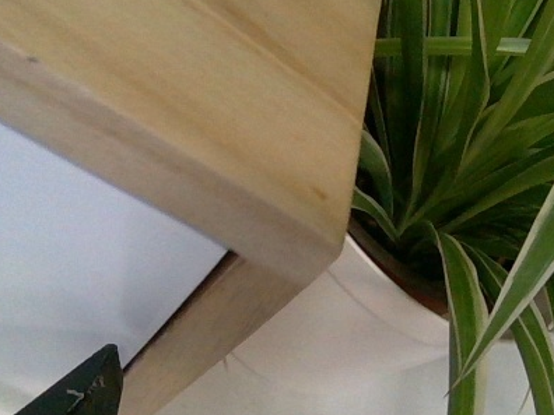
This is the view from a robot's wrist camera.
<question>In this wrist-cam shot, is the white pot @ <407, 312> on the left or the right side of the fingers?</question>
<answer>right</answer>
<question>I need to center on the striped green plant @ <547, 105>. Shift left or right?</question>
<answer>right</answer>
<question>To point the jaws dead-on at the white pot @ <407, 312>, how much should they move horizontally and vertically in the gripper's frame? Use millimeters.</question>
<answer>right by 36, down by 65</answer>
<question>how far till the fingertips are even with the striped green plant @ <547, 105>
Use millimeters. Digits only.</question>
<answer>111</answer>
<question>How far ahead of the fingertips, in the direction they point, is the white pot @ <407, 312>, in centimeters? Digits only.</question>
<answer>9.8</answer>
